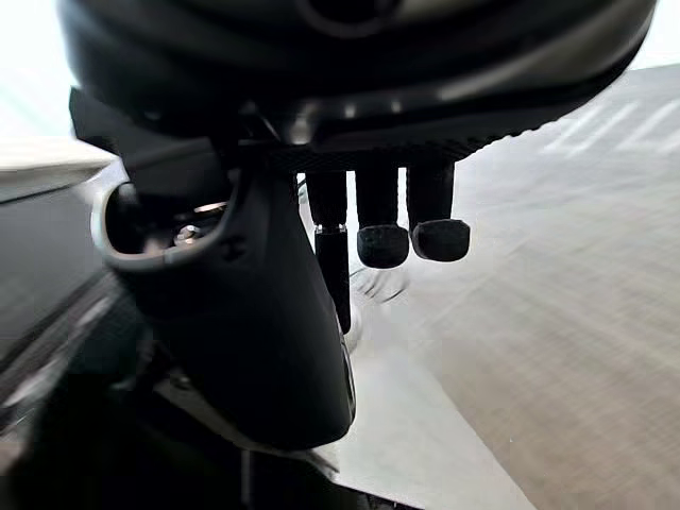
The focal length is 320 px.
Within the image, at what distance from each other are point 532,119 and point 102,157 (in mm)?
544

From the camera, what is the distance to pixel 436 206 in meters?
0.13

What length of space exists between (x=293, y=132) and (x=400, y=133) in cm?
1.9

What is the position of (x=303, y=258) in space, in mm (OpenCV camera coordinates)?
(-9, 0, 69)

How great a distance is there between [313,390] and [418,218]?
87 mm

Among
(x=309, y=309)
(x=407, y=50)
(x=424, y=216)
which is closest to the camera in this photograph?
(x=407, y=50)

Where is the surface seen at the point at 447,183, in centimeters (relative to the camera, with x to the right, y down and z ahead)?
(4.0, -3.1, 12.8)

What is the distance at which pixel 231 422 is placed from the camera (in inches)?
2.62

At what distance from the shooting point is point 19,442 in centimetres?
12.3

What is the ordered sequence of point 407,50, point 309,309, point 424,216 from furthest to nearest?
1. point 424,216
2. point 309,309
3. point 407,50

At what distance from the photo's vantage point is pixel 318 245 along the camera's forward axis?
13.8 cm

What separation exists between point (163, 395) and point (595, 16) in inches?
6.31

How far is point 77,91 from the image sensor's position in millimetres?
50

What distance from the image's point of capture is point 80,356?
0.15 m

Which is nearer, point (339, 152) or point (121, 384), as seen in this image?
point (339, 152)

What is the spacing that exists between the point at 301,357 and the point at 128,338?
0.435 feet

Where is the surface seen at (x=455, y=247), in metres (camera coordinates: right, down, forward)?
(0.044, -0.005, 0.132)

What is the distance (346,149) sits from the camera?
6.2 cm

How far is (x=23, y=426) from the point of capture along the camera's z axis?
0.13m

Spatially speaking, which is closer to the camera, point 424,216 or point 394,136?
point 394,136

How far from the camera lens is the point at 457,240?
0.13m

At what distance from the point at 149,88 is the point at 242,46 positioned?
16 millimetres
